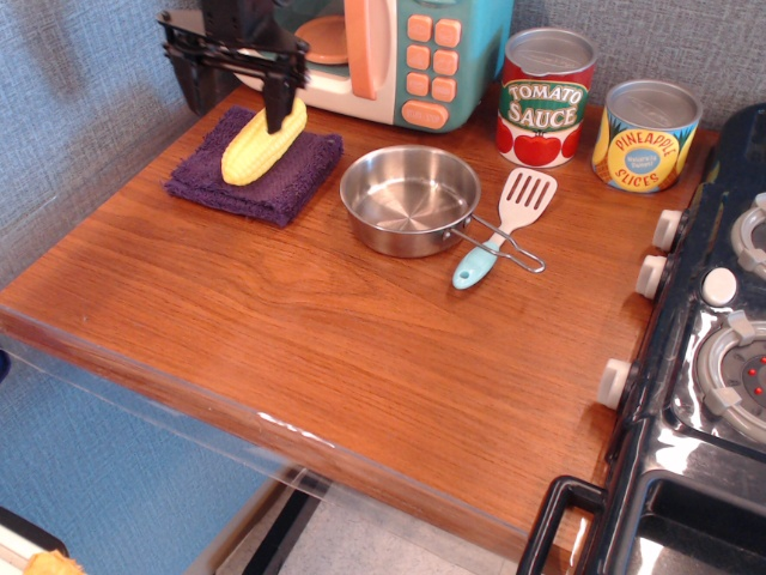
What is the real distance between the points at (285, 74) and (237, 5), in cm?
5.0
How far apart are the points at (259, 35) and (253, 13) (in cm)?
1.5
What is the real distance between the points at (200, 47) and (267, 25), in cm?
4.9
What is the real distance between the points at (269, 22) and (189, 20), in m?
0.051
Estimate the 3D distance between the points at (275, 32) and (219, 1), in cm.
4.3
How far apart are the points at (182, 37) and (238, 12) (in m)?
0.058
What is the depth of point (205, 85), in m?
0.504
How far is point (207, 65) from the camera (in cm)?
48.3
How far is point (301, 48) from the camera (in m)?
0.457
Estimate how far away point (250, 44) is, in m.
0.456
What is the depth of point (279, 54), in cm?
45.6
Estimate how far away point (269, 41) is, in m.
0.460
